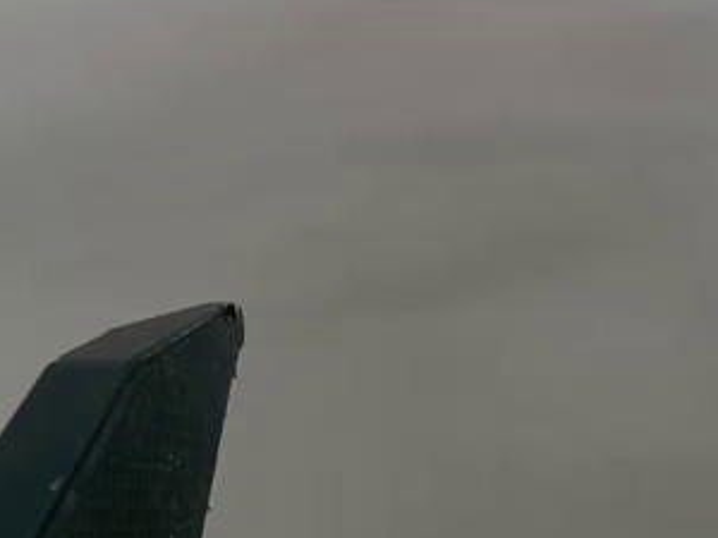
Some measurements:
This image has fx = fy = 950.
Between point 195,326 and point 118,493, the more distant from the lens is point 195,326.
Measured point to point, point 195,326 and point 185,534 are 0.019 metres apart.
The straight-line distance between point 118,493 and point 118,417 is 0.006 metres.
